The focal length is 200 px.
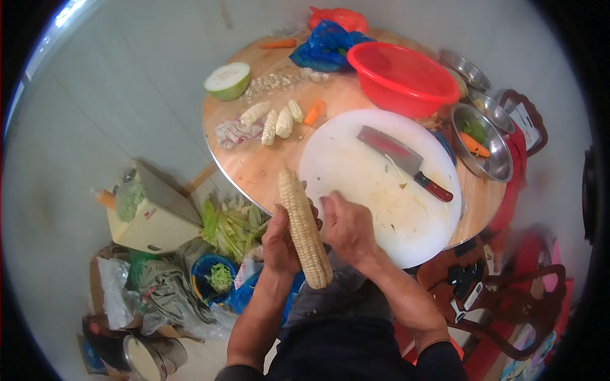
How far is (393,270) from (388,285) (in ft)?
0.09

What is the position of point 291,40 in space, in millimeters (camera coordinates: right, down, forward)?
(-33, -699, 684)

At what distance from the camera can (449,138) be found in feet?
1.55

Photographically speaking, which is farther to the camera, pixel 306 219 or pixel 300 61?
pixel 300 61

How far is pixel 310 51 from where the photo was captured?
0.58 metres

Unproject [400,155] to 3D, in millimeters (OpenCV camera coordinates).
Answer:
(247, -94, 422)

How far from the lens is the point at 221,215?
3.302ft

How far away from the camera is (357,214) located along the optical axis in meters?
0.28

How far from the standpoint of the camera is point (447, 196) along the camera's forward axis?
1.201 ft

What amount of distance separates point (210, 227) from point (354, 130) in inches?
34.41

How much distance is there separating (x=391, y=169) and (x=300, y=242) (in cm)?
27.3

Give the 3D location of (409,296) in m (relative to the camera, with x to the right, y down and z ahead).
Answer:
(0.189, 0.173, 0.262)

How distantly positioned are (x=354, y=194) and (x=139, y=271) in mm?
1190

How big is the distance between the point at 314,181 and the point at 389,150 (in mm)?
201

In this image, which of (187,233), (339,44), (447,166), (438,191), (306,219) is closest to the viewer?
(306,219)

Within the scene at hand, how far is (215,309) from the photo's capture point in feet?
2.41

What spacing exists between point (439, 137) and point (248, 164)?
580mm

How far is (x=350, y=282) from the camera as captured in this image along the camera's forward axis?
0.44 meters

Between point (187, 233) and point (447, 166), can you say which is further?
point (187, 233)

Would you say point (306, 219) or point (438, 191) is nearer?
point (306, 219)

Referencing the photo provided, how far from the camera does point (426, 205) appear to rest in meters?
0.37

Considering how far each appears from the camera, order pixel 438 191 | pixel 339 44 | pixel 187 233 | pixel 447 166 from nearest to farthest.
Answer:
pixel 438 191
pixel 447 166
pixel 339 44
pixel 187 233

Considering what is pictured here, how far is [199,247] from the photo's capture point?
0.93m
